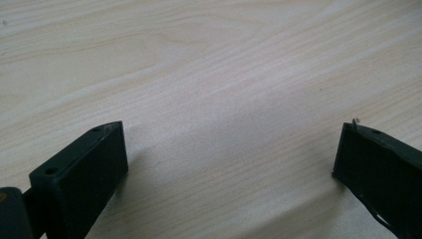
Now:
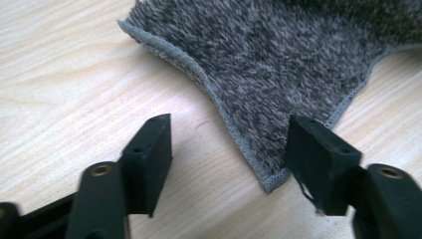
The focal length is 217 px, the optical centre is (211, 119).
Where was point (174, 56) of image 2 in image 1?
out of view
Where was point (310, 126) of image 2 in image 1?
on the gripper
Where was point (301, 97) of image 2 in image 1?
out of view
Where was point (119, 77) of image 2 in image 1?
[314, 12]
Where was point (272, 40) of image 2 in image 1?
out of view
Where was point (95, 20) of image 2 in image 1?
out of view
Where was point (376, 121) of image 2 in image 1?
out of view
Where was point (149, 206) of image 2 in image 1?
on the gripper
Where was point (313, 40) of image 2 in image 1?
out of view
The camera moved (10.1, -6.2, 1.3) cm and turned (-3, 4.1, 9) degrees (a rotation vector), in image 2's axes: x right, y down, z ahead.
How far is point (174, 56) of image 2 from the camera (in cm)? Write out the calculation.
Same point in image 1: out of view, so can't triangulate
Depth by eye ≈ 10.1 cm
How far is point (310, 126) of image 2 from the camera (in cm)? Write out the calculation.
Same point in image 1: it moves with the camera, so can't triangulate
Depth by eye ≈ 8.0 cm
